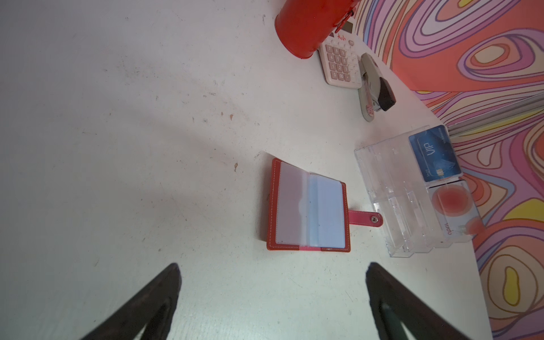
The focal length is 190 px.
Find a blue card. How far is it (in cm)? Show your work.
Position in the image: (434, 153)
Endpoints: (426, 130), (443, 179)
Size in pixels = sqrt((443 - 426)^2 + (179 - 130)^2) = 52 px
True size: about 8.9 cm
Distance from the camera = focal length * true size / size in pixels = 190 * 8.9 / 52 = 32.5 cm
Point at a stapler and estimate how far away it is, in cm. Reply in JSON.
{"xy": [375, 85], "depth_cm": 41.5}
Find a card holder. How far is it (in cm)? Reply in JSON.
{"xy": [309, 209], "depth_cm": 26.8}
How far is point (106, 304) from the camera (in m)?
0.151
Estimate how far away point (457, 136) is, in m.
0.760
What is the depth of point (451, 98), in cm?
67.6
